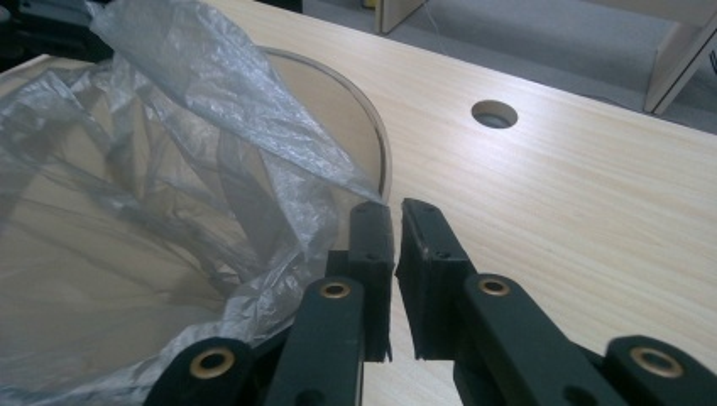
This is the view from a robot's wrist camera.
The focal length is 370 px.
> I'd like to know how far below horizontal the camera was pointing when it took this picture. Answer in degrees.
51
